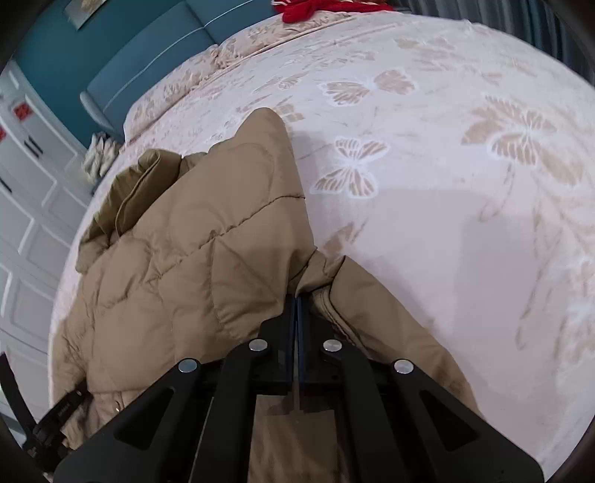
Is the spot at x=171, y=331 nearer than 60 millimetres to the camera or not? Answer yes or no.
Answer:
No.
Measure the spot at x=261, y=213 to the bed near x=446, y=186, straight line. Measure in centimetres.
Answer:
Roughly 11.6 centimetres in a straight line.
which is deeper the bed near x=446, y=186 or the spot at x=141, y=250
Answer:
That's the spot at x=141, y=250.
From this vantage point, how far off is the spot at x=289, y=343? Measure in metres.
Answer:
Around 0.081 metres.
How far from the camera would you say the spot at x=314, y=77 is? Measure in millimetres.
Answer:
300 millimetres from the camera.
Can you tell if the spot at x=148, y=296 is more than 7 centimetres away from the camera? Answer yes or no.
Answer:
Yes.
